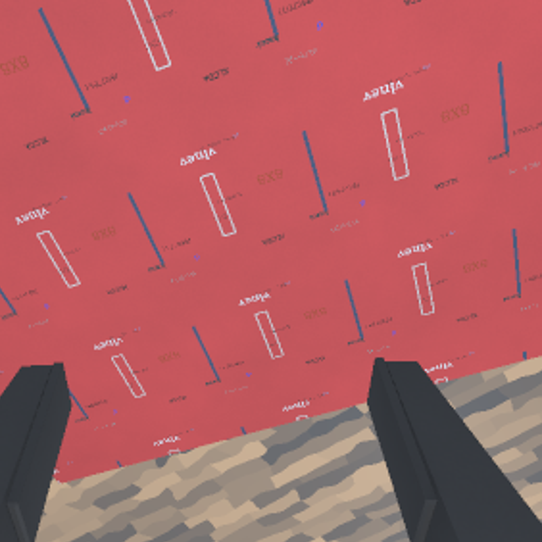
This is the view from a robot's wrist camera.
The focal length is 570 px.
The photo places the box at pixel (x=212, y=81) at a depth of 0.174 m.
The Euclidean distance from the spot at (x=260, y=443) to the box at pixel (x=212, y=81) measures 0.217 m.
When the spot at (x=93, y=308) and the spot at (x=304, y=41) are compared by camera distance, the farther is the spot at (x=93, y=308).
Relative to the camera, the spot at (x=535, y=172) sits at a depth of 0.205 m.
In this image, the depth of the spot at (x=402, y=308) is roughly 0.230 m.
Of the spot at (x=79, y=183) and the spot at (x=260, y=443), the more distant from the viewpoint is the spot at (x=260, y=443).
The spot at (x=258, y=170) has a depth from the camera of 0.191 m.
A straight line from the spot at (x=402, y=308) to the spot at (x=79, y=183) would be 0.131 m long.
